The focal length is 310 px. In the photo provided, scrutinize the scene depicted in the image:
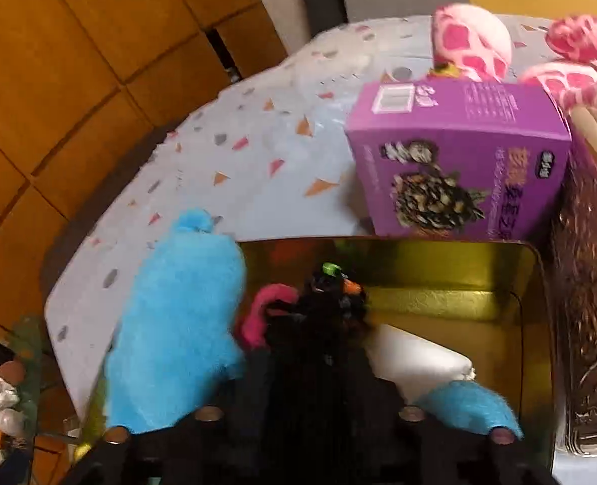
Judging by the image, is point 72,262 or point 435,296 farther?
point 72,262

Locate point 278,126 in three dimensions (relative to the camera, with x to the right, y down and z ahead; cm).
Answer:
(-2.8, -15.8, 39.7)

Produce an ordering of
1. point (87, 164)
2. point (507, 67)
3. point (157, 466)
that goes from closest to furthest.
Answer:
1. point (157, 466)
2. point (507, 67)
3. point (87, 164)

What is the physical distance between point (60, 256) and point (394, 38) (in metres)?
0.81

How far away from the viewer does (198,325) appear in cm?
15.3

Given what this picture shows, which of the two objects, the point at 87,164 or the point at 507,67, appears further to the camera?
the point at 87,164

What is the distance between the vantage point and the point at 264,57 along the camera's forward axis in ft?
3.78

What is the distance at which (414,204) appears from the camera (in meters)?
0.17

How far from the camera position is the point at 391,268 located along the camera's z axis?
0.584ft

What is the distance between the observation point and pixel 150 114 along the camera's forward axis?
0.85 metres

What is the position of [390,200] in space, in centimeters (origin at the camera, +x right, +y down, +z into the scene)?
(5.4, -2.5, 17.5)

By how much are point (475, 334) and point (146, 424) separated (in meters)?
0.20

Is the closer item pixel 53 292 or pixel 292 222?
pixel 292 222

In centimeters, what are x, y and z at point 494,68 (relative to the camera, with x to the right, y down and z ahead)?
(14.5, -13.7, 17.2)

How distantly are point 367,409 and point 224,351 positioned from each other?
9.7 centimetres

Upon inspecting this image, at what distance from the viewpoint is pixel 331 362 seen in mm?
124

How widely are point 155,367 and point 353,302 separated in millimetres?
112

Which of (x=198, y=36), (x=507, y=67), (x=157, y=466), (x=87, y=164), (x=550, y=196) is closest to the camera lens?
(x=157, y=466)

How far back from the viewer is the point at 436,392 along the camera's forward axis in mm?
96

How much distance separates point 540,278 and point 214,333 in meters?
0.17

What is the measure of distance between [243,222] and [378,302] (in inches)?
6.46

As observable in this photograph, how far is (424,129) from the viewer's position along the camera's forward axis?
13.1cm

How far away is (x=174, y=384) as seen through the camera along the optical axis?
0.436 feet
